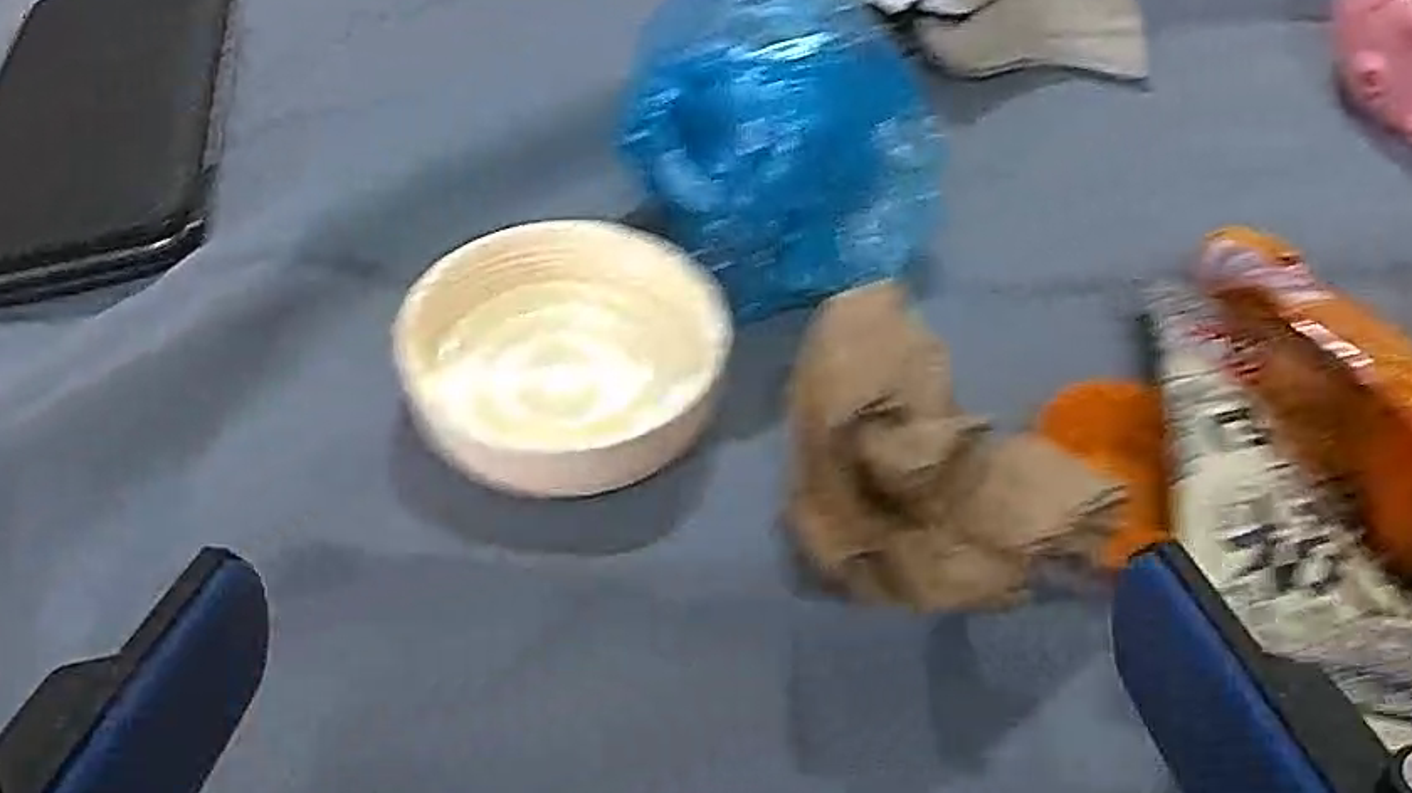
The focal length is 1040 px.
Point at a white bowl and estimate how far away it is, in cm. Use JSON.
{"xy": [562, 355], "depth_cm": 20.1}
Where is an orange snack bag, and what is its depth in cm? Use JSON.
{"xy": [1407, 477], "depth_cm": 14.8}
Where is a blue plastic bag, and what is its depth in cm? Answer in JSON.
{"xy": [784, 131], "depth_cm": 20.6}
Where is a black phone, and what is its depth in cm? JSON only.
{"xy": [88, 131], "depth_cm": 24.7}
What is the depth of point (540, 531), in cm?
17.6
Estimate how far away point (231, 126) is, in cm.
27.1
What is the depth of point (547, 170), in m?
0.255
